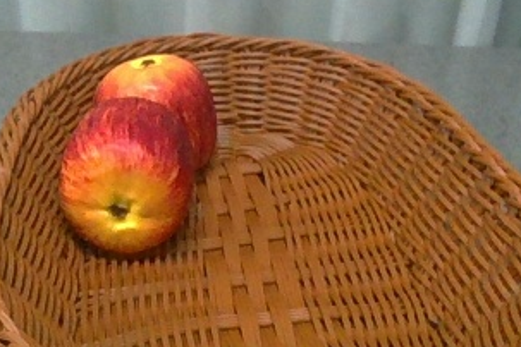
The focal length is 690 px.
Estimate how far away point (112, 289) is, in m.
0.319
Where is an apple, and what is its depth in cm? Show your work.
Pixel: (128, 160)
Edges: (126, 97), (126, 255)
Span in the image = 255 - 97 = 158 px
Real span ≈ 7.7 cm
Depth = focal length × real span / span in the image = 690 × 7.7 / 158 = 33.6 cm
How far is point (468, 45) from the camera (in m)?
0.670
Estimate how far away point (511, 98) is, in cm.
55.7
